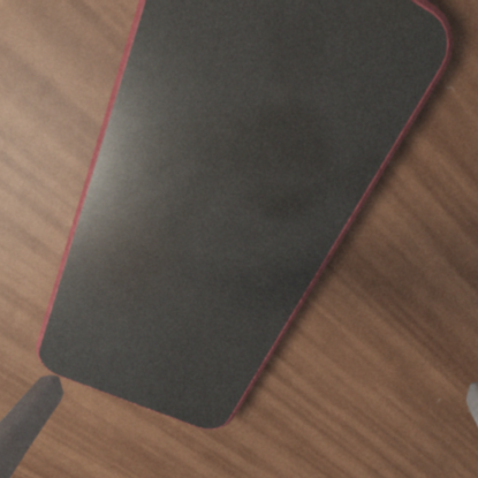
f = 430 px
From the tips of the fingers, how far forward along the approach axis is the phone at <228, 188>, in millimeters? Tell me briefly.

48 millimetres or so.

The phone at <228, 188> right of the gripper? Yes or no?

no

